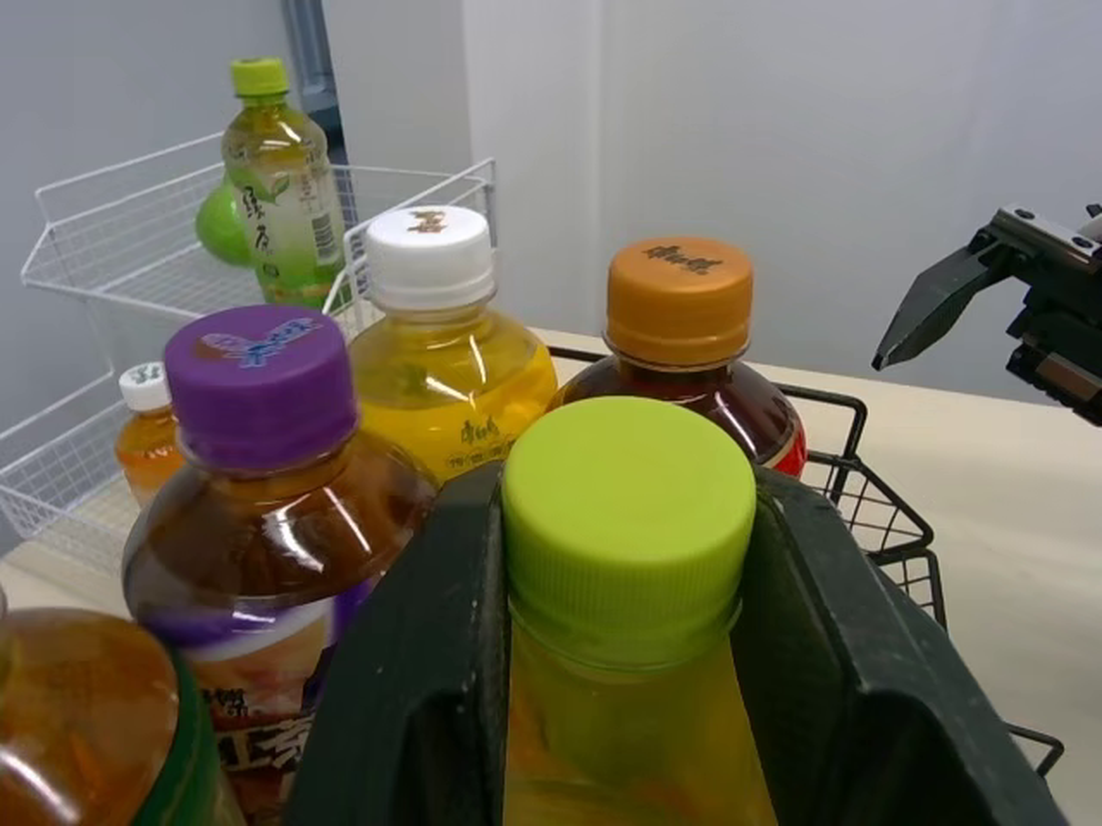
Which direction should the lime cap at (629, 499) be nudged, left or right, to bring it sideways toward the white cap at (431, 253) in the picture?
left
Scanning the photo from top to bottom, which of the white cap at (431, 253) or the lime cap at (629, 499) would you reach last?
the lime cap
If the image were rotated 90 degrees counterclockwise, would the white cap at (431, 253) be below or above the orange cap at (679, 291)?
below
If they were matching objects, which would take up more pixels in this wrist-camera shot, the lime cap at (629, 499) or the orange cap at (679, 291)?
the lime cap
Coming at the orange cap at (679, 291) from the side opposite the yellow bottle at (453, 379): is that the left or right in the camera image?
right
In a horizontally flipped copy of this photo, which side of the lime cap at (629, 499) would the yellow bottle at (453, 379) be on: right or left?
right
